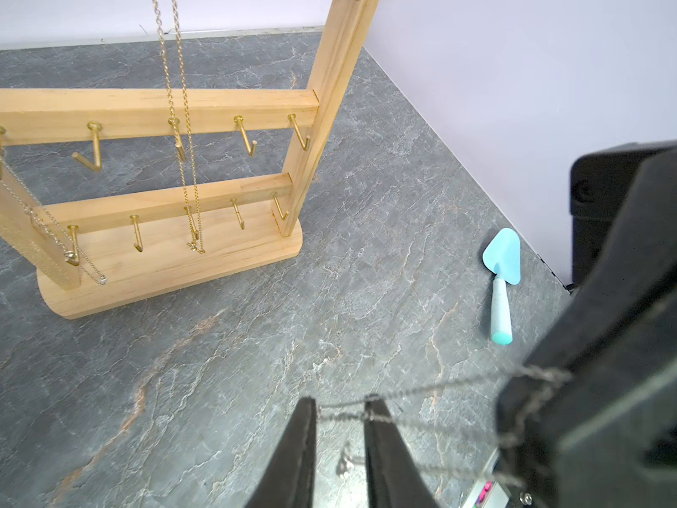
the free gold hook at (93, 125) L/R:
left
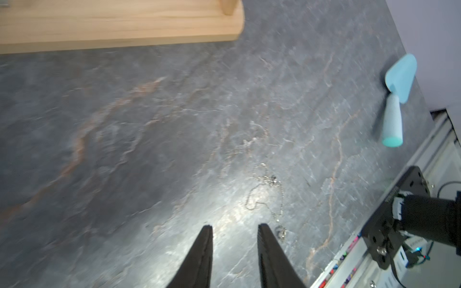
the pale blue trowel at (399, 78) L/R:
right
